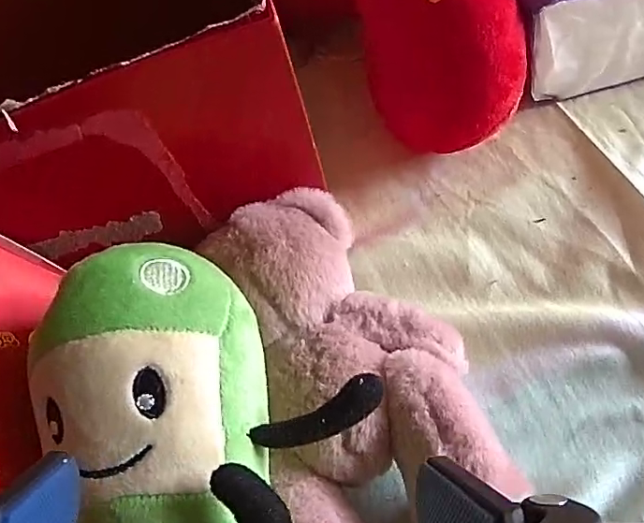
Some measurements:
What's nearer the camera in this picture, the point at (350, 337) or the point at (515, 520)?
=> The point at (515, 520)
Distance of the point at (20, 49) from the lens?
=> 373 mm
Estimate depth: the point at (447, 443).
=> 209 mm
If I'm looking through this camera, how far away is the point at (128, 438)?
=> 178 mm
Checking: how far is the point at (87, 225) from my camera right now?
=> 254 mm
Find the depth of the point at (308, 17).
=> 368 mm
